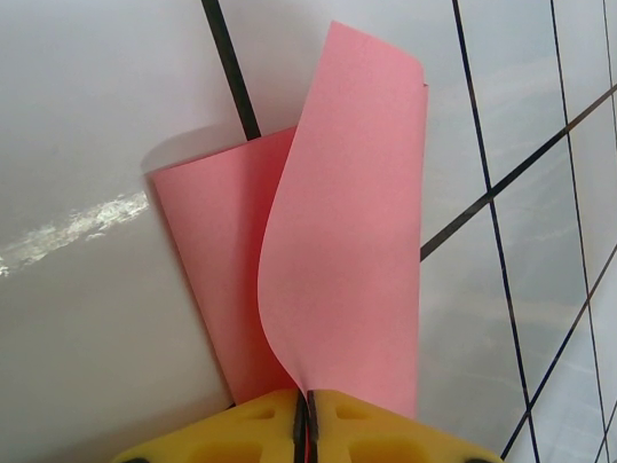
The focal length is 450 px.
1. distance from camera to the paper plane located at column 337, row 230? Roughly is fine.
approximately 10 centimetres
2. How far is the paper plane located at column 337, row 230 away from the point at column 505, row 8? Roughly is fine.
approximately 14 centimetres
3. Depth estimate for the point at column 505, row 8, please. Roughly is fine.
approximately 18 centimetres
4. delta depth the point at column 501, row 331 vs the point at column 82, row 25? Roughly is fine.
approximately 11 centimetres
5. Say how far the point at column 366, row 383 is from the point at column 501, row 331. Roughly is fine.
approximately 9 centimetres
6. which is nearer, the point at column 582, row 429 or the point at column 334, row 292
the point at column 334, row 292
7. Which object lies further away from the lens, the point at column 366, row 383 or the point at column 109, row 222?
the point at column 366, row 383
